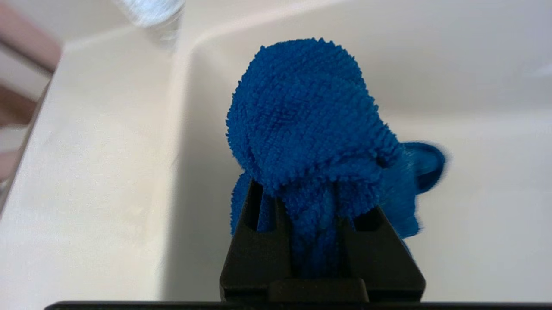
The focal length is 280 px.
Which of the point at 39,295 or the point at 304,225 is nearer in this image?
the point at 304,225

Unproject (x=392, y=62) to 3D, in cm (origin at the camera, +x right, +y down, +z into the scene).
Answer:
(8.6, -7.2, 20.6)

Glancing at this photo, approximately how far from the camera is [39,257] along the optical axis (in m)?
0.26

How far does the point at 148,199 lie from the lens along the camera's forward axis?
0.810ft

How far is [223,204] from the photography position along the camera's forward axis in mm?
184

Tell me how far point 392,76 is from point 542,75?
10.4cm

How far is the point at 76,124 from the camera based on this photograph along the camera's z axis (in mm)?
321

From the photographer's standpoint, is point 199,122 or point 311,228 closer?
point 311,228

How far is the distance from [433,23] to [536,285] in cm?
19.1

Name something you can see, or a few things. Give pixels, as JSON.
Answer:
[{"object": "bunched blue towel", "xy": [302, 125]}]

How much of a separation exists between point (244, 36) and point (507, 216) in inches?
9.35

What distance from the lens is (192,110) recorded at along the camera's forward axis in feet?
0.62

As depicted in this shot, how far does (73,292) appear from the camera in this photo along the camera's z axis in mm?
233

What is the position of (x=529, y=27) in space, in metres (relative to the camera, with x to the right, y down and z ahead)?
(0.164, -0.085, 0.179)

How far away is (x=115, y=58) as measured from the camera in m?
0.34

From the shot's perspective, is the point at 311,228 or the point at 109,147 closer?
the point at 311,228

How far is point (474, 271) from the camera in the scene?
0.20 m

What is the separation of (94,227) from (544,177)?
37.3cm
